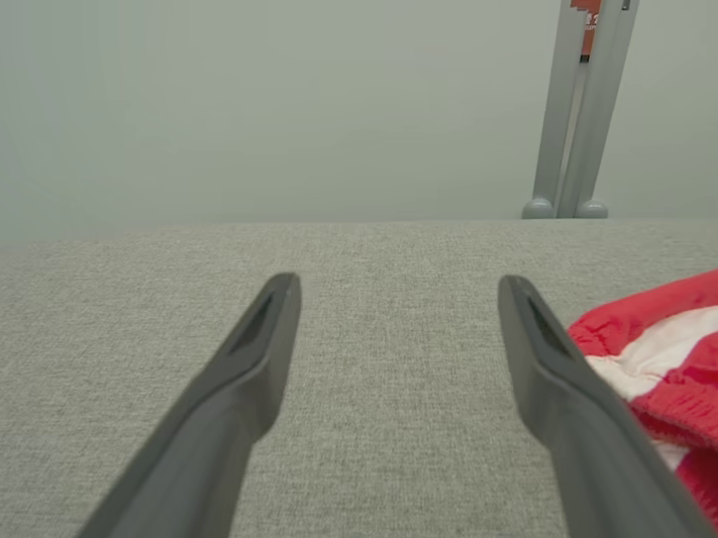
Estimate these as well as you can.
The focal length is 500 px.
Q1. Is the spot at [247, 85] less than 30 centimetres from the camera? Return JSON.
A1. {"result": false}

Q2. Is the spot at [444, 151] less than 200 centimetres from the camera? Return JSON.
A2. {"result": true}

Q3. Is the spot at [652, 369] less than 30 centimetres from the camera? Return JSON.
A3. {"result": true}

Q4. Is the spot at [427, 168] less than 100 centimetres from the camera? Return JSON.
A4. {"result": true}

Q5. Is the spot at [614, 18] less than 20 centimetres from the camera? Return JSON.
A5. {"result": false}

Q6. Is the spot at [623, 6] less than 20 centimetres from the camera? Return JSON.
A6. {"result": false}

